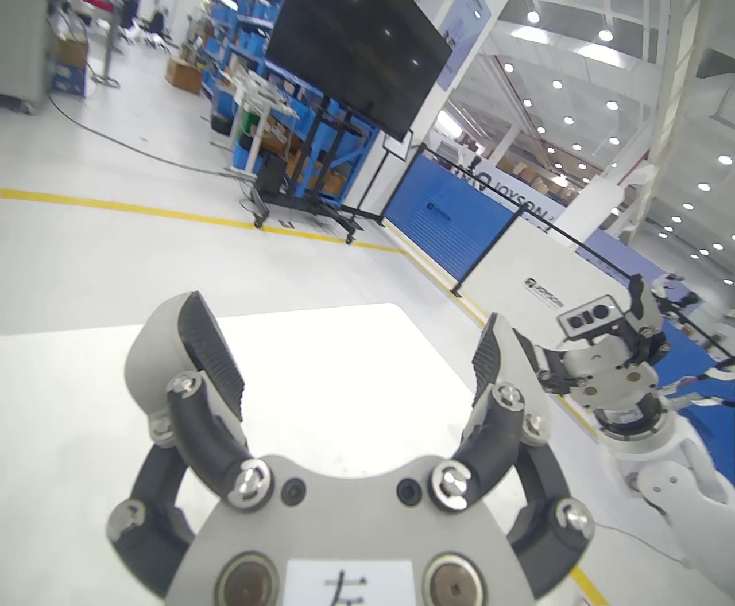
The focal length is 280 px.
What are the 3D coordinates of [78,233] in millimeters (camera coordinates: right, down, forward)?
(-1361, -339, 1253)

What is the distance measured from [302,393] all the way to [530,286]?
2.972 m

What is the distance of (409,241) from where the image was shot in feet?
11.898

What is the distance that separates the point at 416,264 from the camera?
3340mm

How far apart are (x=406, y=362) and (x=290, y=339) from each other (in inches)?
9.98

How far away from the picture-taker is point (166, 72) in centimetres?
467.3

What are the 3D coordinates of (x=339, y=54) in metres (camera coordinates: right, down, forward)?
(-0.117, -1.643, 1.736)

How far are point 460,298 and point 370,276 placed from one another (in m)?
1.349

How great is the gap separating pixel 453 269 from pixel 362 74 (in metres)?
2.139

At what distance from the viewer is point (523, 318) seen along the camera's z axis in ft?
9.164

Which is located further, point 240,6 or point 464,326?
point 240,6

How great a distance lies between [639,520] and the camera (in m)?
1.758

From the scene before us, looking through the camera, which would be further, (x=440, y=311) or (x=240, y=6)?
(x=240, y=6)

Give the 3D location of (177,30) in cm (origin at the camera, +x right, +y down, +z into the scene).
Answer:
(-394.9, -597.5, 543.7)

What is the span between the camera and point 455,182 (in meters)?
3.137

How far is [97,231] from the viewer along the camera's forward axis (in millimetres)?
1325

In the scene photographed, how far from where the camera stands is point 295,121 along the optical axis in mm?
2809

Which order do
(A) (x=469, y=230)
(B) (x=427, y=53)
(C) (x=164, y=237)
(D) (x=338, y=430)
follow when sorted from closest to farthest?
(D) (x=338, y=430)
(C) (x=164, y=237)
(B) (x=427, y=53)
(A) (x=469, y=230)

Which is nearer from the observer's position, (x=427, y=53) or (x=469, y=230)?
(x=427, y=53)

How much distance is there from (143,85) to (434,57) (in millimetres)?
4110

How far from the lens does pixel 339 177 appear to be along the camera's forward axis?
3.105 meters

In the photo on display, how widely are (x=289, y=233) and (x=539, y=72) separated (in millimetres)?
6115

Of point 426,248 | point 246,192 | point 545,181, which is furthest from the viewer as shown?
point 545,181
